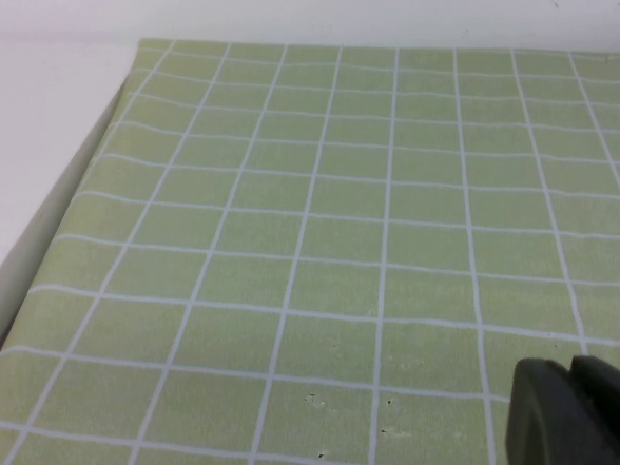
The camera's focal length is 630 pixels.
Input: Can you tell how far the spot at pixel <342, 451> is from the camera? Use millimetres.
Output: 277
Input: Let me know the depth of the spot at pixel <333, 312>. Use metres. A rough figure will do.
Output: 0.34
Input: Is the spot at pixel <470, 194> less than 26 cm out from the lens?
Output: No
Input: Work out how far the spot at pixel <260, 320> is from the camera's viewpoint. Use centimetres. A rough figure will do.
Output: 34
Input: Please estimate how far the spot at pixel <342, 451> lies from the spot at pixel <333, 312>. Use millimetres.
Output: 83
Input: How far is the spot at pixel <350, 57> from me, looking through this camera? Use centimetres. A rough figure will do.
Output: 58
